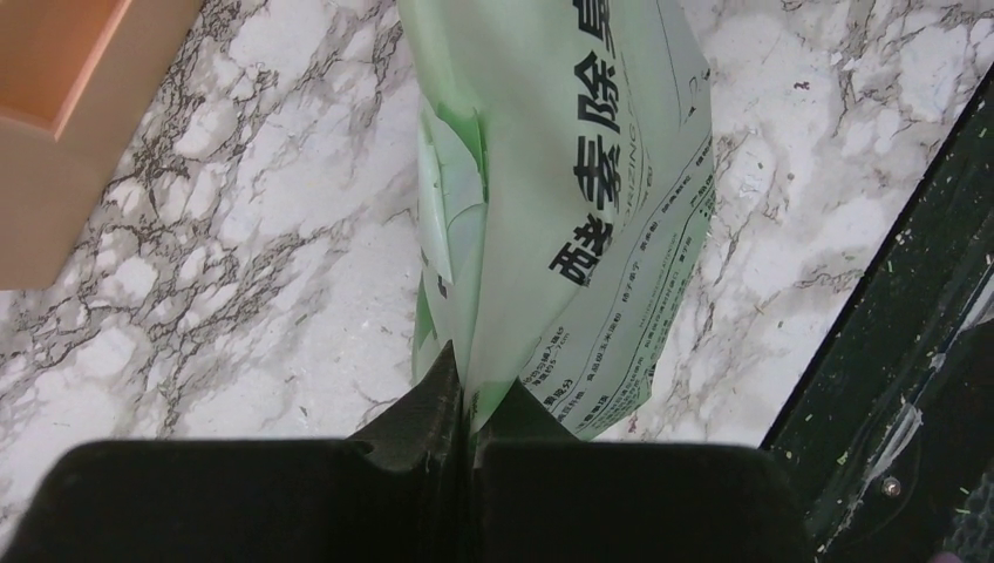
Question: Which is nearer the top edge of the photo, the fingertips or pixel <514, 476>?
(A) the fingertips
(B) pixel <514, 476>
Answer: (A)

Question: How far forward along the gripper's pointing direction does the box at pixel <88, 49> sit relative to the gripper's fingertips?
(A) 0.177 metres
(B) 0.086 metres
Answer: (A)

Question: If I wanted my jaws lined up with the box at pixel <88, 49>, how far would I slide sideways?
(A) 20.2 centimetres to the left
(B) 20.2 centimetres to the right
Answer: (A)

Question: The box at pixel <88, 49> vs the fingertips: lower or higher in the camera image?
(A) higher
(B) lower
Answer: (A)

